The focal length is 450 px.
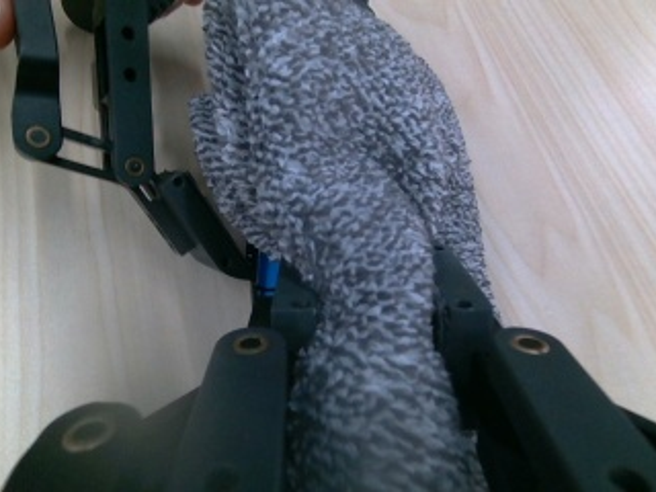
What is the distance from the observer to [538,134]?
0.200 m

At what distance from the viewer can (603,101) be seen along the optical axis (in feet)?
0.698

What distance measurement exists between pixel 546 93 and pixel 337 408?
0.200 m

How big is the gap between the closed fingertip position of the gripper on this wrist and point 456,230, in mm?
27

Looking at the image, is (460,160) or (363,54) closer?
(363,54)

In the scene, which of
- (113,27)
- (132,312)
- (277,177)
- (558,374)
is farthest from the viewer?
(132,312)

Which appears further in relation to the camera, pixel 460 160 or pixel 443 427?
pixel 460 160

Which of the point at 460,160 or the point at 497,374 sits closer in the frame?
the point at 497,374

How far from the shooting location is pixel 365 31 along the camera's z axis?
10.2cm

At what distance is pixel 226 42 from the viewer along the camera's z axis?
102mm

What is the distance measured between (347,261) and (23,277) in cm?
12.6

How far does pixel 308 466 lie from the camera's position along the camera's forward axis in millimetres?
68

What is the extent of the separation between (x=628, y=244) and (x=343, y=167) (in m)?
0.148

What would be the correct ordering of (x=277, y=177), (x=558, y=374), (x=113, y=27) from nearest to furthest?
(x=558, y=374)
(x=277, y=177)
(x=113, y=27)

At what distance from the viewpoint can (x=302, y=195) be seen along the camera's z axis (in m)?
0.090

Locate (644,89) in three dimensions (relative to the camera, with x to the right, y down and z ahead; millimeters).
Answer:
(156, -77, 219)

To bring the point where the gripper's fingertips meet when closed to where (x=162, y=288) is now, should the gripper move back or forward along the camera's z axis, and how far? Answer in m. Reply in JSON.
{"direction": "forward", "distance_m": 0.040}

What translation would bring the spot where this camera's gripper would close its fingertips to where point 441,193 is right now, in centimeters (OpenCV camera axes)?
(1.8, -1.8, -1.1)

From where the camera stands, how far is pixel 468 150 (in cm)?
19.1

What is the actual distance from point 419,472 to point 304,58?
0.266 ft

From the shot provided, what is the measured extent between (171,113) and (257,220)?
11.3 centimetres

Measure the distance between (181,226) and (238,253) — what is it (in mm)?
19

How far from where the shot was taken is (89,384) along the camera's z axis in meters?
0.137

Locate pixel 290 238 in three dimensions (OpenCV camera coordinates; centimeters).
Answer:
(-0.8, -0.1, 9.0)

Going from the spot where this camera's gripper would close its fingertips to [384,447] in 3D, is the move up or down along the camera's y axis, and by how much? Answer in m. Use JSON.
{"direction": "down", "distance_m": 0.023}

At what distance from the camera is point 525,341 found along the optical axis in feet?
0.236

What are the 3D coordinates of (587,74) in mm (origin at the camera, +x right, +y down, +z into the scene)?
(128, -84, 219)
